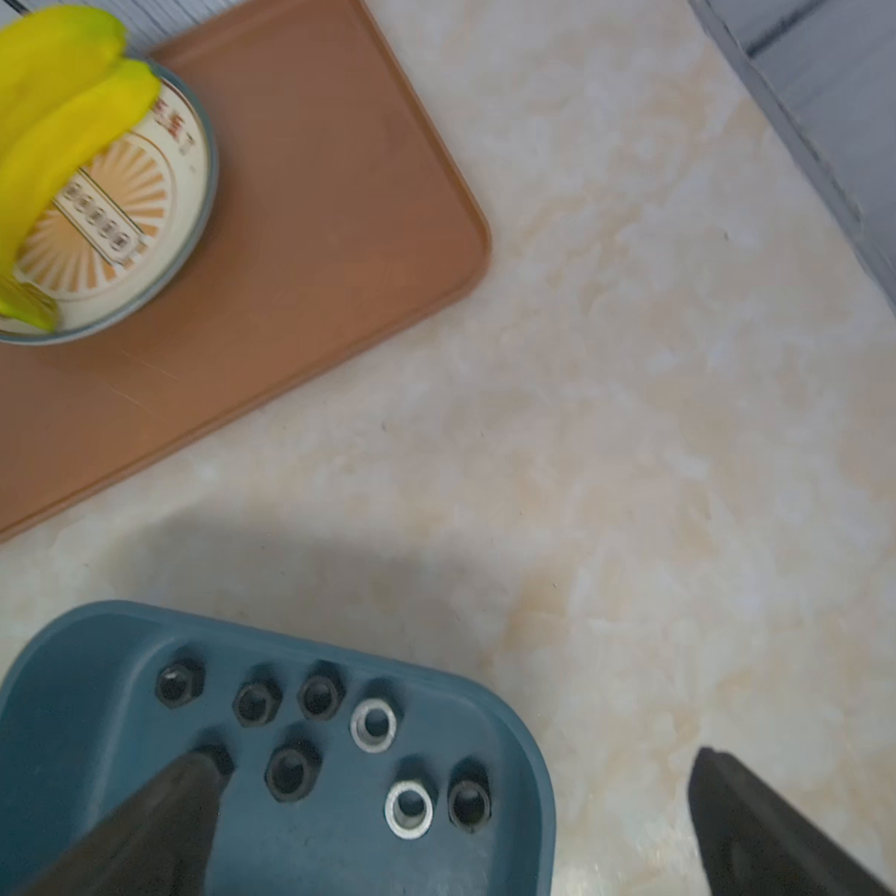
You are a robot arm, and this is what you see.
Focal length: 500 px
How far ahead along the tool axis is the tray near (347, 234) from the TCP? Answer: 11.5 inches.
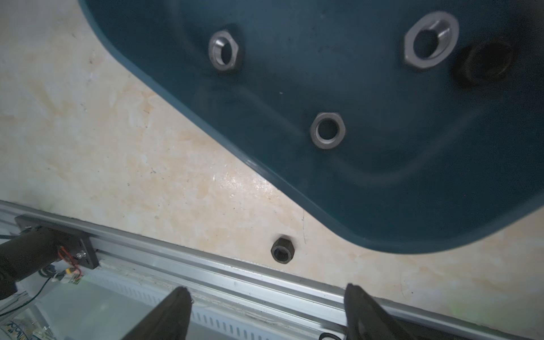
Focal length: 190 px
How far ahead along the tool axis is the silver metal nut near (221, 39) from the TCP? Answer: 4.2 inches.
